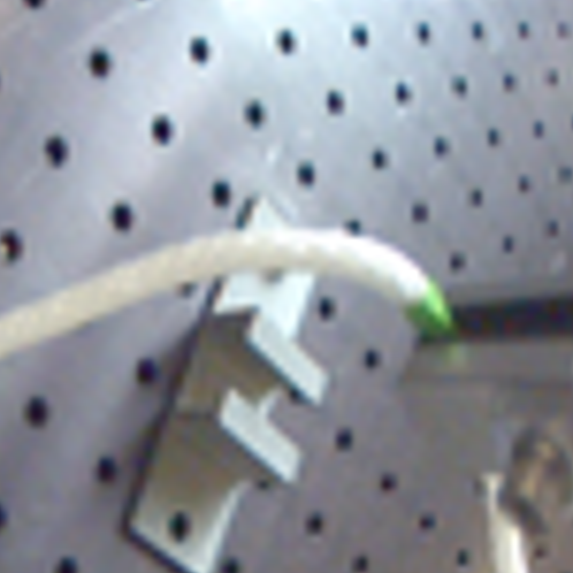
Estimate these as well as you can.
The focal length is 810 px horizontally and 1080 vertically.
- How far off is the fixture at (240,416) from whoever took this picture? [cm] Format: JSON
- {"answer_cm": 21.3}
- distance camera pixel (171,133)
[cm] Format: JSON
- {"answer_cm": 24.0}
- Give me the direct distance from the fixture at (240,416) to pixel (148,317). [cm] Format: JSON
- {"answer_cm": 3.7}
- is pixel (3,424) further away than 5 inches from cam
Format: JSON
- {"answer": true}
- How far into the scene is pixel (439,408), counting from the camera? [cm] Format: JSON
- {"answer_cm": 12.9}
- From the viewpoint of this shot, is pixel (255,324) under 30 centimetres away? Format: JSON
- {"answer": true}
